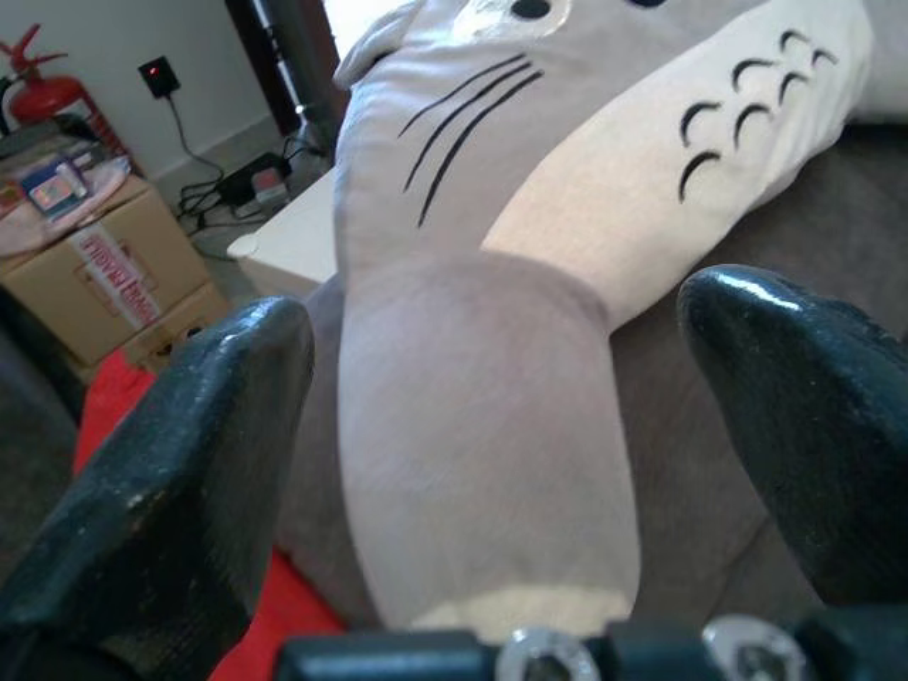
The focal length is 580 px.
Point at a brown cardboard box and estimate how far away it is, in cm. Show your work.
Pixel: (102, 284)
Endpoints: (76, 232), (141, 329)
Size in pixels = √((141 - 76)² + (329 - 232)²) = 117 px
Physical size ≈ 17.4 cm
Distance = focal length · physical size / size in pixels = 580 · 17.4 / 117 = 86.3 cm
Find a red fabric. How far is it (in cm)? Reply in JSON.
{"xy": [291, 609], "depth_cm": 27.1}
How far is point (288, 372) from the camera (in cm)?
8.5
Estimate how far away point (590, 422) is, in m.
0.204
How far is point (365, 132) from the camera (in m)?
0.297
